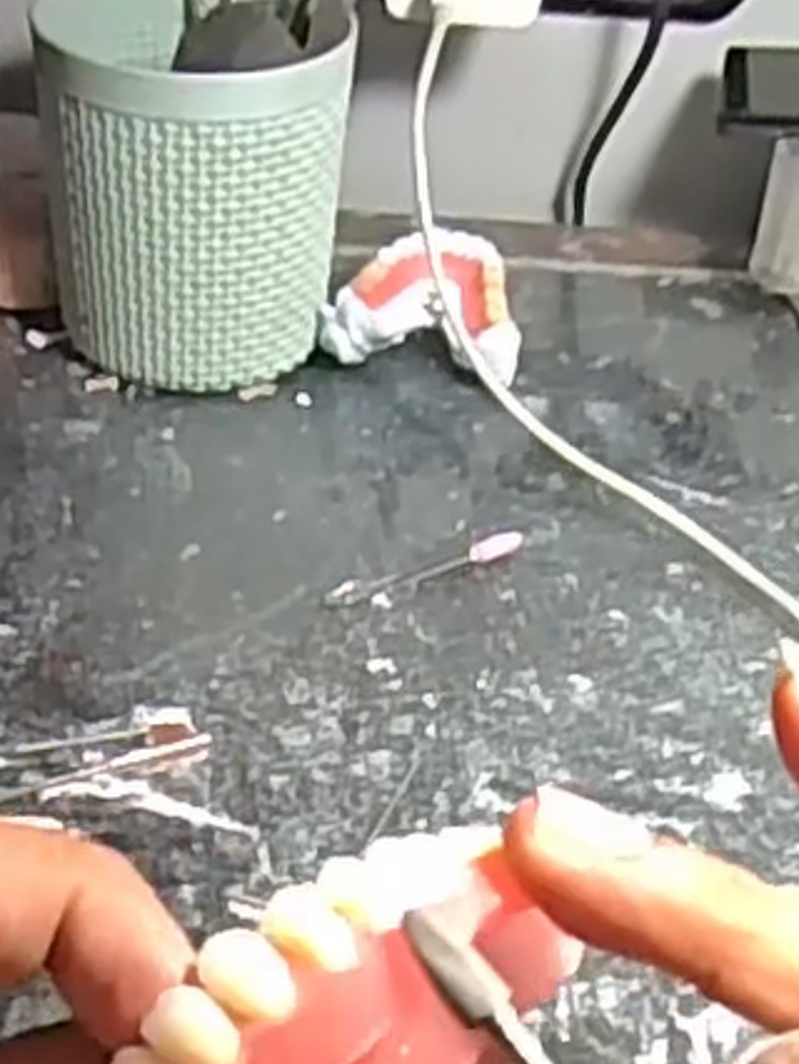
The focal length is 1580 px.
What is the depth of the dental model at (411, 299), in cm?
52.6
